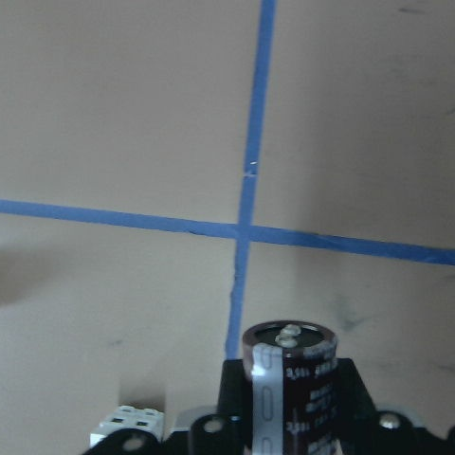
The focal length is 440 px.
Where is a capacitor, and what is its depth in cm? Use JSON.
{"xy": [289, 359], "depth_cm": 12.6}
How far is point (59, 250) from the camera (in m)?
0.322
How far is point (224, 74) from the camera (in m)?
0.300
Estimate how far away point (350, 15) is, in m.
0.288
